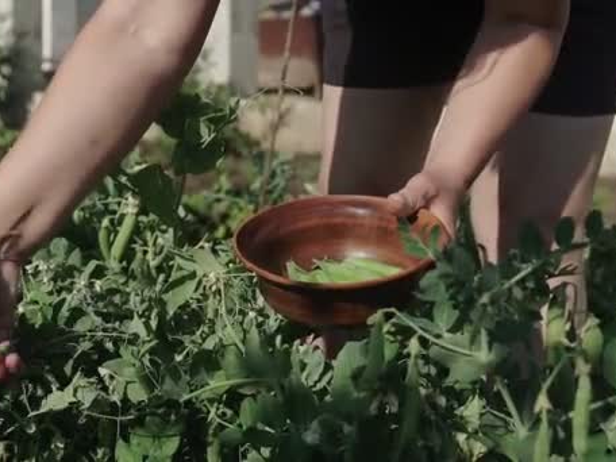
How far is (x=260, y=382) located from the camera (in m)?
1.08

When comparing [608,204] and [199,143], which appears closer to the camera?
[199,143]

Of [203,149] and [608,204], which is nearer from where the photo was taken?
[203,149]

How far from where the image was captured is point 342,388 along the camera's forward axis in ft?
3.30

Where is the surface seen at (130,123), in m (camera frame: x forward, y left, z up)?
(1.19, 0.16, 0.10)

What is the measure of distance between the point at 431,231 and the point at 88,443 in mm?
401

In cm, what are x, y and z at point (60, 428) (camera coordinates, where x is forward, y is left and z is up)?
(122, 23, -18)

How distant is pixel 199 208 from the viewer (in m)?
2.43

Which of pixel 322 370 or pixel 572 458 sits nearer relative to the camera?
pixel 572 458

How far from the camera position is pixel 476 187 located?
188cm

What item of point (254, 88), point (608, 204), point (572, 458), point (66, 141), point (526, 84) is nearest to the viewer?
point (572, 458)

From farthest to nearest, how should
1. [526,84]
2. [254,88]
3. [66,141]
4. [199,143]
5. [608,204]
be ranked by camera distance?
[254,88] > [608,204] > [199,143] > [526,84] > [66,141]

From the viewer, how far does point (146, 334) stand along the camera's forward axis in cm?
131

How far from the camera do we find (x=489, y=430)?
3.30 ft

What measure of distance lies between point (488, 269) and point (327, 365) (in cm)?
34

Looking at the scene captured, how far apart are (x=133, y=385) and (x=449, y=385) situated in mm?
291

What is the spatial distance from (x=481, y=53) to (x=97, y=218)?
77 cm

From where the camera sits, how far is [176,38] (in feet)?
3.93

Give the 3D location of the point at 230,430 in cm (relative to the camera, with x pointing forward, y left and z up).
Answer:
(104, 6, -16)

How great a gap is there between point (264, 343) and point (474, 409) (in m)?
0.20

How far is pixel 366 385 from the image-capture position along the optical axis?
0.98m

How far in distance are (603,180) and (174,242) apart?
3.04m

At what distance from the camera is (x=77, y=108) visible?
3.81 feet
